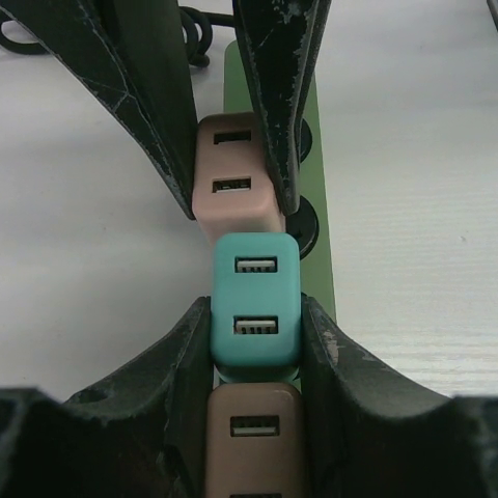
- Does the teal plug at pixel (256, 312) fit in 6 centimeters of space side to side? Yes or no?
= yes
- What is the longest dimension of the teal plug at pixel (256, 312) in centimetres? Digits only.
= 4
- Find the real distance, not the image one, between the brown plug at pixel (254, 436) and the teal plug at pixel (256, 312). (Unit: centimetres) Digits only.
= 3
